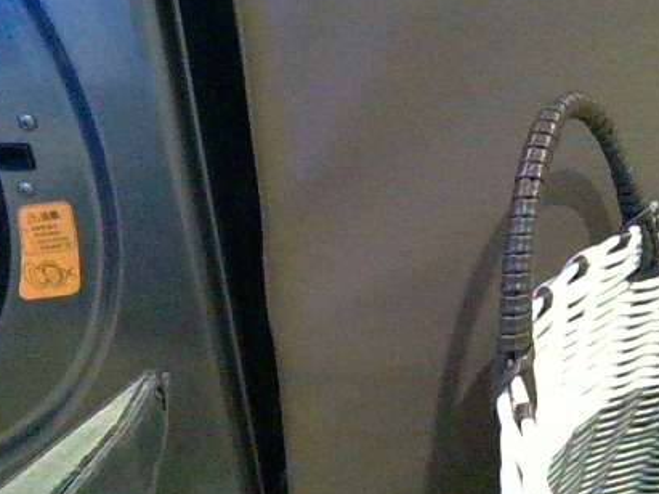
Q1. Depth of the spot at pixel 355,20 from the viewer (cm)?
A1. 30.2 cm.

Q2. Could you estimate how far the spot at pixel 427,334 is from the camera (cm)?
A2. 39.1 cm or so.

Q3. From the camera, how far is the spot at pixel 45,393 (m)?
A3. Depth: 0.420 m.

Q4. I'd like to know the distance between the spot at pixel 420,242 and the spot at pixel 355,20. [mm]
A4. It comes to 127 mm.

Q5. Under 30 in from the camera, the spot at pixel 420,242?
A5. yes

